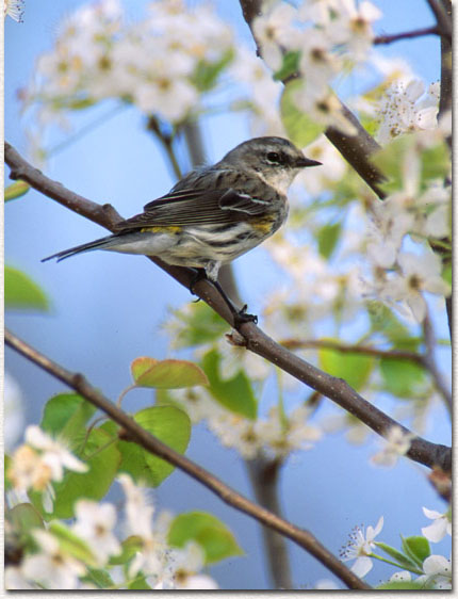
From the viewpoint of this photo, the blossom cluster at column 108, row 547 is 44.7 centimetres away.
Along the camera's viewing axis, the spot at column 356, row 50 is 47.7 centimetres out.
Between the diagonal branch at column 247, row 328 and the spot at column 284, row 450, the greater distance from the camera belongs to the spot at column 284, row 450.
